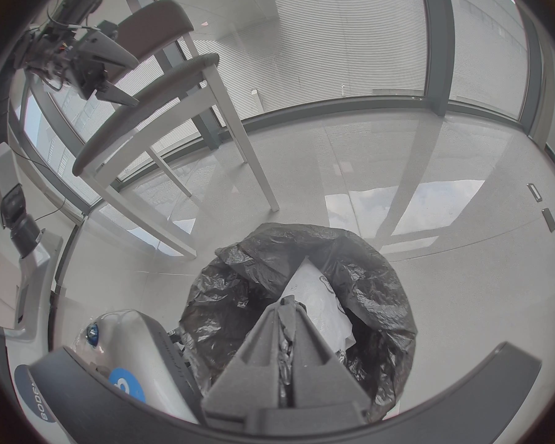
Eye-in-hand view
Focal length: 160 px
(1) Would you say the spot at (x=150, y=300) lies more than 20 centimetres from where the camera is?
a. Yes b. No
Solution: a. Yes
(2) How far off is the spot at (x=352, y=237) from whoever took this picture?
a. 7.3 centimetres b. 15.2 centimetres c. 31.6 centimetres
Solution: b. 15.2 centimetres
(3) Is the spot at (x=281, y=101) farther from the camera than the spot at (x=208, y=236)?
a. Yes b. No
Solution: a. Yes
